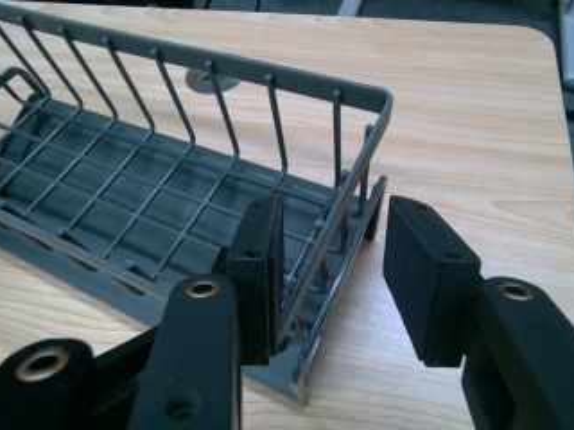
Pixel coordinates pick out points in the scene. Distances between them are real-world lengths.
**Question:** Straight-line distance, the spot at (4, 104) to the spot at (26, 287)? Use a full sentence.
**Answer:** Measured in 3D, the distance from the spot at (4, 104) to the spot at (26, 287) is 17.7cm.

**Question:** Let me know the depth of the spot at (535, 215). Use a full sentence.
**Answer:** The z-distance from the camera to the spot at (535, 215) is 20.9cm.

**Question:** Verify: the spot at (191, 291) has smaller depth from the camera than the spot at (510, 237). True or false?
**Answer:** True

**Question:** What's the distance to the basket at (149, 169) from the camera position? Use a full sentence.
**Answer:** From the viewpoint of this photo, the basket at (149, 169) is 22.9cm away.

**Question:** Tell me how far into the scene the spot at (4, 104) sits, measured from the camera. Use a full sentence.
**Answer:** In this image, the depth of the spot at (4, 104) is roughly 31.9cm.

